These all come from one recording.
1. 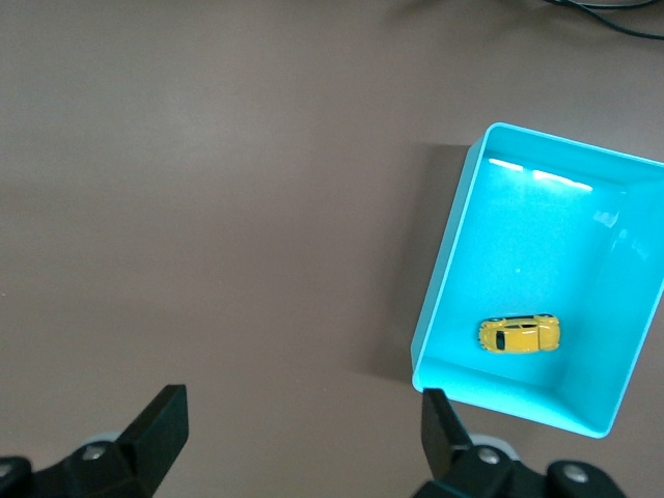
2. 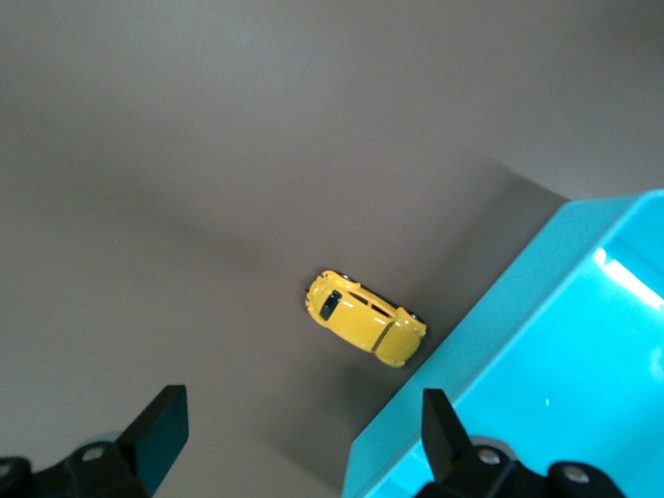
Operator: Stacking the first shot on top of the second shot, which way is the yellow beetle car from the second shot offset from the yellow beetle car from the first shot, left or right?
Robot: Left.
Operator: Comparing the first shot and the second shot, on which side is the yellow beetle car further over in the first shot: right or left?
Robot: Right.
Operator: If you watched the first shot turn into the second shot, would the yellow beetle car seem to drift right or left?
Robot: Left.
